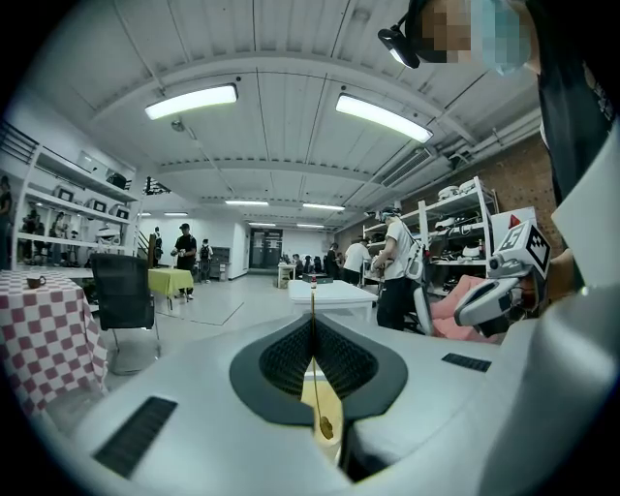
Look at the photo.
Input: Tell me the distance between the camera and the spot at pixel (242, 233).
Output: It's 5.17 metres away.
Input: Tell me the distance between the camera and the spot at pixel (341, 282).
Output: It's 1.63 metres away.
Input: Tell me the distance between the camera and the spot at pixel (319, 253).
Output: It's 5.25 metres away.
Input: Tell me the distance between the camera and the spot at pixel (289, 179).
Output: It's 3.50 metres away.
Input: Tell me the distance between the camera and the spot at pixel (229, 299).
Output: It's 2.97 metres away.
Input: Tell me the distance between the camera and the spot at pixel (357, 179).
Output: It's 3.01 metres away.
